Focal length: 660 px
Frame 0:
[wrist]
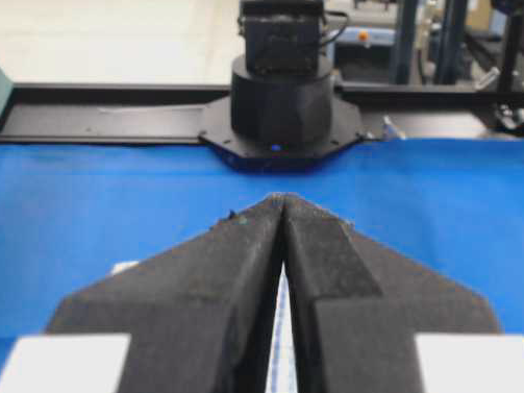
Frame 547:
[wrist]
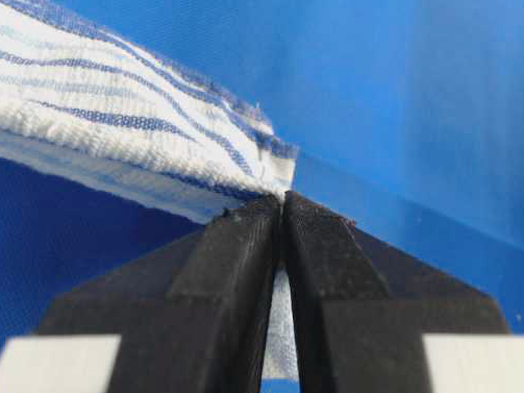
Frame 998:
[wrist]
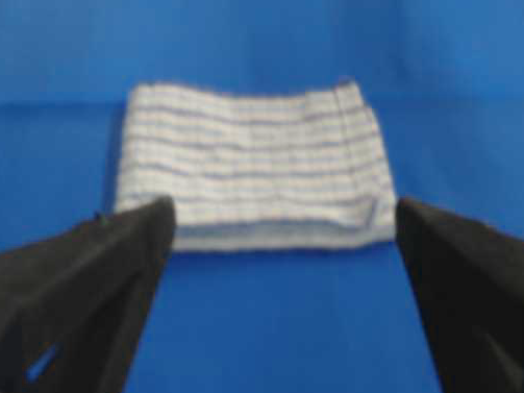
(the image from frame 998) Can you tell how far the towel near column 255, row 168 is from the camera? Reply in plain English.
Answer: Close to 0.477 m.
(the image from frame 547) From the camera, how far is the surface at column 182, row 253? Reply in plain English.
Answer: It's about 0.102 m away.
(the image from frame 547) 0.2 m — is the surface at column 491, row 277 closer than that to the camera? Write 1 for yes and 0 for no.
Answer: 0
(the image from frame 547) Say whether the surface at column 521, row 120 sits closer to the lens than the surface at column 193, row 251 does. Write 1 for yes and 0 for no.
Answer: 0
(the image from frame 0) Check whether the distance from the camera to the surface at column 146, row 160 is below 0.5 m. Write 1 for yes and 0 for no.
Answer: 0
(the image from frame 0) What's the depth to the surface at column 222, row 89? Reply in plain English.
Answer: The surface at column 222, row 89 sits about 0.995 m away.
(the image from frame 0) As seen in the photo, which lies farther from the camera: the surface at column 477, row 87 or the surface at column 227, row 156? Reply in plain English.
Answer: It would be the surface at column 477, row 87.
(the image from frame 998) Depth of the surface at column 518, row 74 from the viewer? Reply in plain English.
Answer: It's 0.565 m away.
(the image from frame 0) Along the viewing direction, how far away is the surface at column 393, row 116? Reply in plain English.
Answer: I'd say 0.970 m.
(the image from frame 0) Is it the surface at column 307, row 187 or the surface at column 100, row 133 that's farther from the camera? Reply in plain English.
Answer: The surface at column 100, row 133 is further.
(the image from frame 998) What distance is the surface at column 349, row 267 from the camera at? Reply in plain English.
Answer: 0.432 m.
